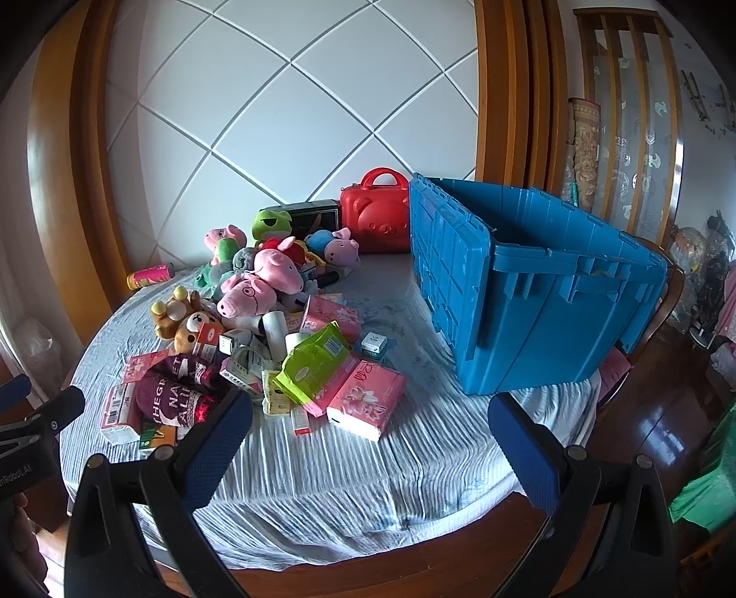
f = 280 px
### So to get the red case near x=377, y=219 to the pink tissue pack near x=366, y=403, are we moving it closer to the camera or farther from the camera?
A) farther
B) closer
B)

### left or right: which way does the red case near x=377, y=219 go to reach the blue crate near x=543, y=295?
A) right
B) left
A)

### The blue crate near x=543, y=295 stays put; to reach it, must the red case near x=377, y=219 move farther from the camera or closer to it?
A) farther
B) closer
B)

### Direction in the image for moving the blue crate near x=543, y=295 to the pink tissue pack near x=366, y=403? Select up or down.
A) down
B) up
A)

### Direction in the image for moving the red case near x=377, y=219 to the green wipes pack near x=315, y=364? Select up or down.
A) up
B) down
B)

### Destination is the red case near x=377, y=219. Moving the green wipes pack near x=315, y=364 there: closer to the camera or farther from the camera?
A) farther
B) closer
A)

